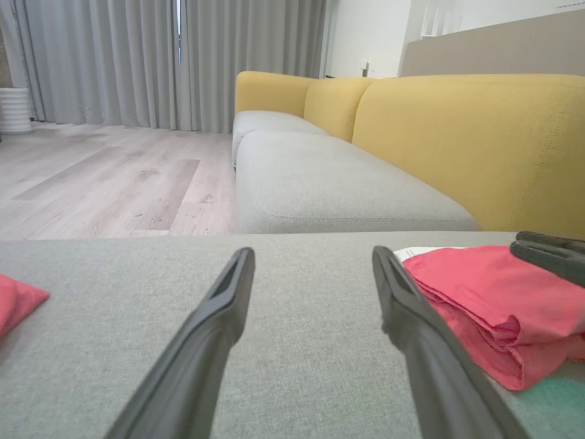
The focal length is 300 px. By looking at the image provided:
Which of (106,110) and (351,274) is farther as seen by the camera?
(106,110)

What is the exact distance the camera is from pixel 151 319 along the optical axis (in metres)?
0.244

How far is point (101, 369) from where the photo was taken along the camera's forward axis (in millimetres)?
198

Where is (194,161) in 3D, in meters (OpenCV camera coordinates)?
(-0.704, -0.420, 2.226)

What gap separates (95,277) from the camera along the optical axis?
0.973 ft

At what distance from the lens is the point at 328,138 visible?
4.703 ft

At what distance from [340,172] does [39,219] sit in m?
1.198

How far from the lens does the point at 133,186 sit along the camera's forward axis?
1.626 meters

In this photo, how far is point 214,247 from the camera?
372mm

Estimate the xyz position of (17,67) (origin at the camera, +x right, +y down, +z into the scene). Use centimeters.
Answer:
(-260.0, -144.3, 290.0)

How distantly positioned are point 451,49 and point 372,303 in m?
1.496

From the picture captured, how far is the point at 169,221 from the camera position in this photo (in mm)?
1283

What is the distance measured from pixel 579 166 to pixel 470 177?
23.2 cm

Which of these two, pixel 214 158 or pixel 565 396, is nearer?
pixel 565 396

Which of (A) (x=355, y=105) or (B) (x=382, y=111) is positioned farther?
(A) (x=355, y=105)

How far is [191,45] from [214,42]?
23.5cm

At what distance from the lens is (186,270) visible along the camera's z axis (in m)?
0.316

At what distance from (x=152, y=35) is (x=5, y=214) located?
2.610 m

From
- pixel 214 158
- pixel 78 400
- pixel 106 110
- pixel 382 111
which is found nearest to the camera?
pixel 78 400

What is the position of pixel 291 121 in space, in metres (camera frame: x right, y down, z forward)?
(-0.002, -0.666, 2.053)

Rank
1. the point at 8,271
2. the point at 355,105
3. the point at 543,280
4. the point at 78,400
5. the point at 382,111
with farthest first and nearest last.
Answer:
the point at 355,105, the point at 382,111, the point at 8,271, the point at 543,280, the point at 78,400

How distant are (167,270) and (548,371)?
1.117 ft

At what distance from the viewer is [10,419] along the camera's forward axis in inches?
6.46
